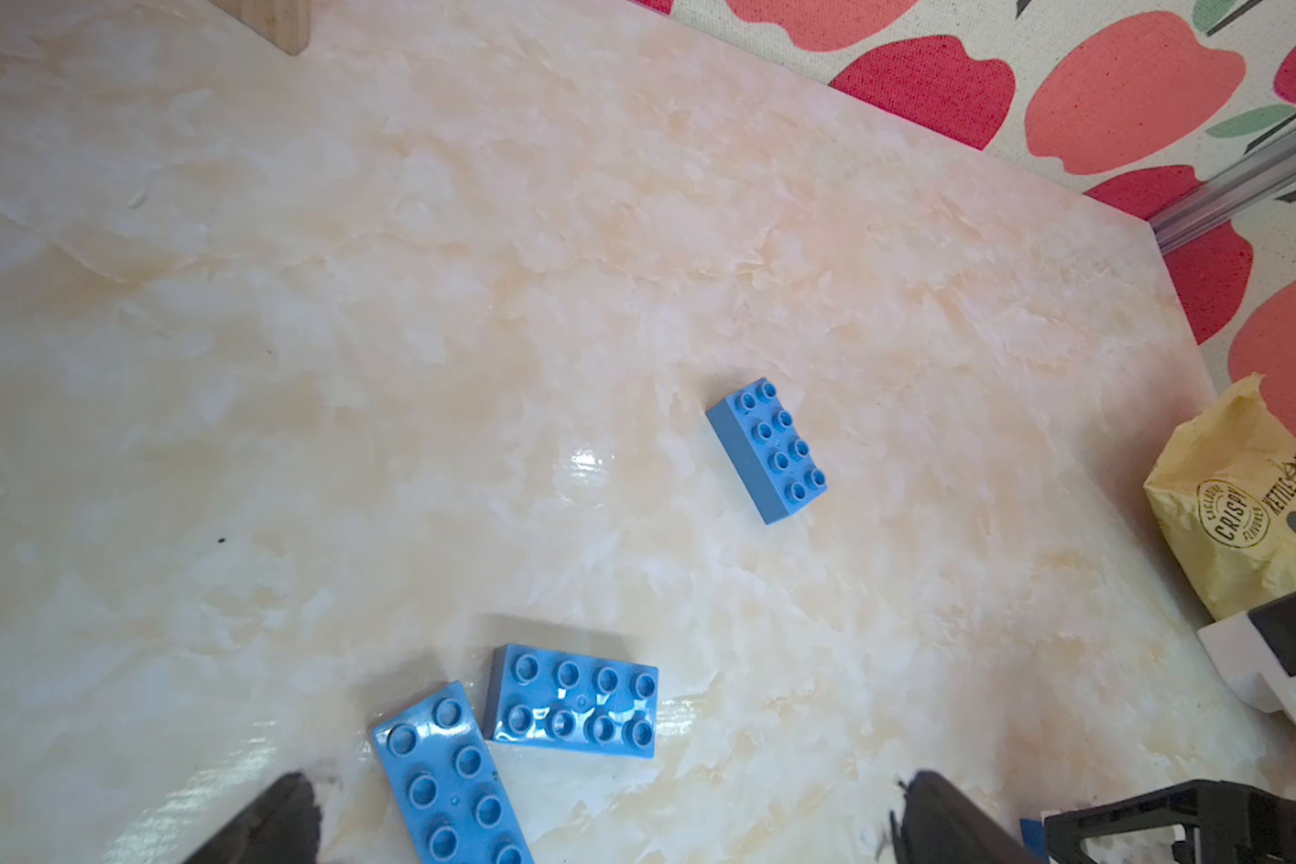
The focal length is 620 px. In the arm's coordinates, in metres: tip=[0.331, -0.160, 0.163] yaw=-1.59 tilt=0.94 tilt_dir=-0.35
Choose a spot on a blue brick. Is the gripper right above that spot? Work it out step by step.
Blue brick: at (470, 843)
Where the gripper would land: (454, 762)
Gap right in the picture ≈ 0.008 m
Gap up in the picture ≈ -0.023 m
Picture right, in the arm's axes = (cos(yaw), sin(yaw)) = (cos(-1.59), sin(-1.59)) = (-0.019, -1.000)
Picture up, in the arm's axes = (-sin(yaw), cos(yaw)) = (1.000, -0.019)
Move = gap right × picture right + gap up × picture up = 0.008 × (-0.019, -1.000) + (-0.023) × (1.000, -0.019) = (-0.023, -0.008) m
Goal = tip + move = (0.331, -0.160) + (-0.023, -0.008) = (0.308, -0.168) m
Length of the move = √((-0.023)² + (-0.008)²) = 0.024 m
Lined up (within 0.02 m)? 0.024 ≥ 0.02, so no
